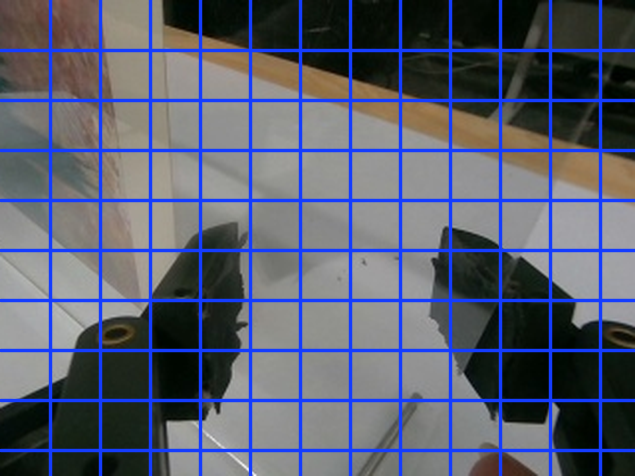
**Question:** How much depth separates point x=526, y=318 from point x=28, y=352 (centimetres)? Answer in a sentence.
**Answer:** The distance from the camera to point x=28, y=352 minus the distance to point x=526, y=318 comes out to 14.4 centimetres.

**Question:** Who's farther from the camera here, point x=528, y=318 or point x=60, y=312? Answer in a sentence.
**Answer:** Between point x=528, y=318 and point x=60, y=312, the object deeper in the scene is point x=60, y=312.

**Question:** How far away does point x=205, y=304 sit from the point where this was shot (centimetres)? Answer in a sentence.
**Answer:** The z-distance from the camera to point x=205, y=304 is 7.1 centimetres.

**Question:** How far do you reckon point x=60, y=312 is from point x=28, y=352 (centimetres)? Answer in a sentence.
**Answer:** Point x=28, y=352 lies at a distance from point x=60, y=312 of about 2.5 centimetres.

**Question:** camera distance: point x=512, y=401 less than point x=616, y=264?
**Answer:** yep

